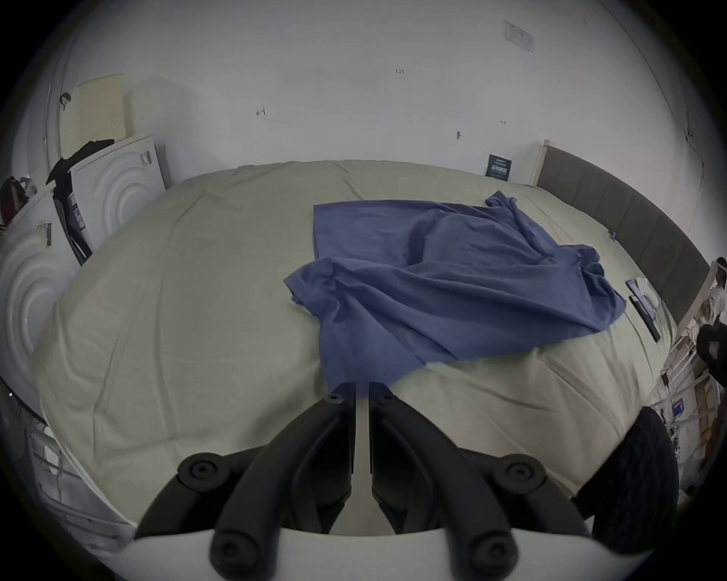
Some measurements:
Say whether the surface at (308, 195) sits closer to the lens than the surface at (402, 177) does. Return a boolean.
True

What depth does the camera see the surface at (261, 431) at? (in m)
Around 0.126m.

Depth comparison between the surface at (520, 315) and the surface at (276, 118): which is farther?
The surface at (276, 118).

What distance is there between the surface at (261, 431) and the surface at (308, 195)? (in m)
About 0.455m, straight-line.

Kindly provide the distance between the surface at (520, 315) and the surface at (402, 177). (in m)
It comes to 0.568m.

